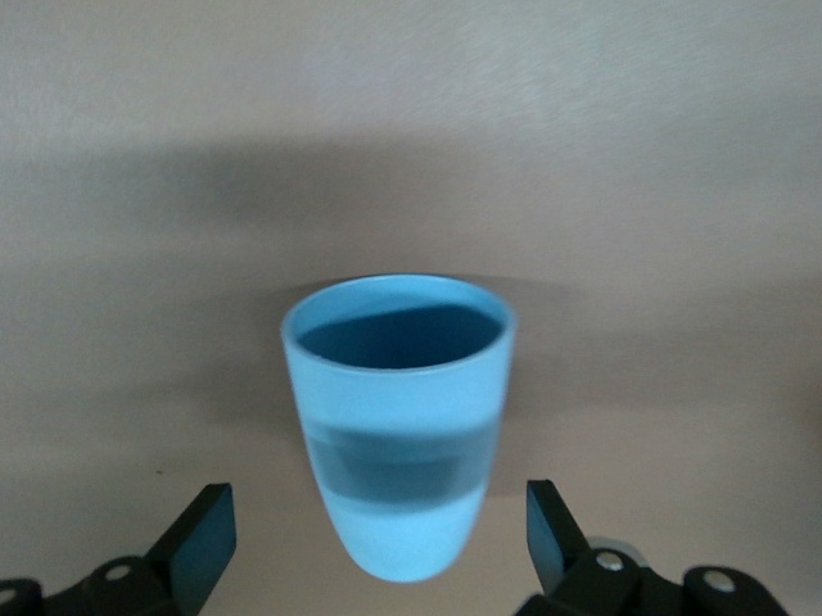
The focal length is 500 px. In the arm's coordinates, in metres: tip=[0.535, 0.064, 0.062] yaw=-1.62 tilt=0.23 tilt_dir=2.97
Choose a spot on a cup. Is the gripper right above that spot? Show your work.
Cup: at (398, 424)
Spot straight below the gripper: (382, 478)
Offset right in the image ≈ 0.007 m
Offset up in the image ≈ 0.023 m
Image right, in the arm's axes = (cos(yaw), sin(yaw)) = (cos(-1.62), sin(-1.62)) = (-0.049, -0.999)
Image up, in the arm's axes = (-sin(yaw), cos(yaw)) = (0.999, -0.049)
Move = offset right × image right + offset up × image up = 0.007 × (-0.049, -0.999) + 0.023 × (0.999, -0.049) = (0.023, -0.008) m
Goal = tip + move = (0.535, 0.064) + (0.023, -0.008) = (0.558, 0.056) m
Distance to move = √(0.023² + (-0.008)²) = 0.024 m
Lined up (within 0.02 m)? 0.024 ≥ 0.02, so no
